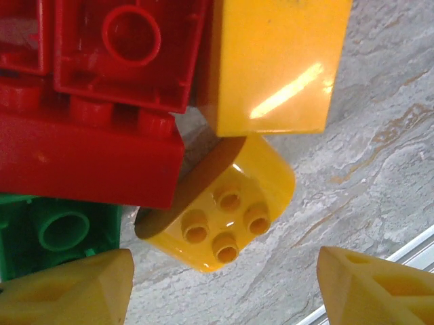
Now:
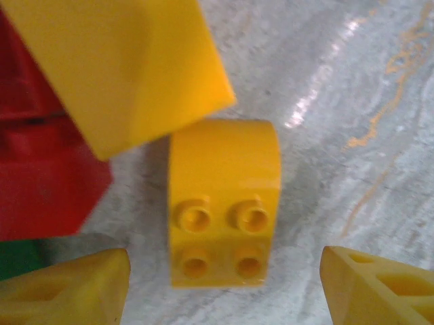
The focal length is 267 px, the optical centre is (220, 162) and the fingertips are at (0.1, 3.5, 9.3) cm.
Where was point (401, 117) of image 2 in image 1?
[367, 173]
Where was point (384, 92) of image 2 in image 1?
[366, 153]
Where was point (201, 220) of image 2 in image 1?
[230, 203]
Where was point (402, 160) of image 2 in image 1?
[354, 202]
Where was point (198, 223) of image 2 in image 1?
[227, 204]
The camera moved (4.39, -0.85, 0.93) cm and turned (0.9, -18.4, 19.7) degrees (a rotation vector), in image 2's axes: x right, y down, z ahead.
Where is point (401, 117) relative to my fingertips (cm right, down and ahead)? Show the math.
Match in image 1: (367, 173)
Lens distortion: small
Without the rotation = (367, 173) rotated by (-0.9, 18.4, -19.7) degrees = (500, 99)
Parallax in x = 500 − 401 = 99 px
Pixels from centre = 500 − 220 = 280 px
Depth = (focal length × move right − pixels from centre × move ahead) / parallax = (267 × 4.39 − 280 × 0.93) / 99 = (1172.13 − 260.4) / 99 = 911.73 / 99 = 9.2 cm
Right of the camera = (x − centre x) × depth / focal length = (401 − 220) × 9.2 / 267 = 6.2 cm
Down from the camera = (y − centre y) × depth / focal length = (117 − 162) × 9.2 / 267 = -1.6 cm
From the fingertips = (right, down, depth) − fingertips = (6.2, -1.6, 9.2) − (0.1, 3.5, 9.3) = (6.1, -5.1, -0.1) cm
Between the fingers? no
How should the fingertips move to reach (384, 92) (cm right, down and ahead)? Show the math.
Match in image 1: (366, 153)
Lens distortion: small
Without the rotation = (366, 153) rotated by (-0.9, 18.4, -19.7) degrees = (489, 76)
Parallax in x = 489 − 384 = 105 px
Pixels from centre = 489 − 220 = 269 px
Depth = (focal length × move right − pixels from centre × move ahead) / parallax = (267 × 4.39 − 269 × 0.93) / 105 = (1172.13 − 250.17) / 105 = 921.96 / 105 = 8.8 cm
Right of the camera = (x − centre x) × depth / focal length = (384 − 220) × 8.8 / 267 = 5.4 cm
Down from the camera = (y − centre y) × depth / focal length = (92 − 162) × 8.8 / 267 = -2.3 cm
From the fingertips = (right, down, depth) − fingertips = (5.4, -2.3, 8.8) − (0.1, 3.5, 9.3) = (5.3, -5.8, -0.5) cm
Between the fingers? no
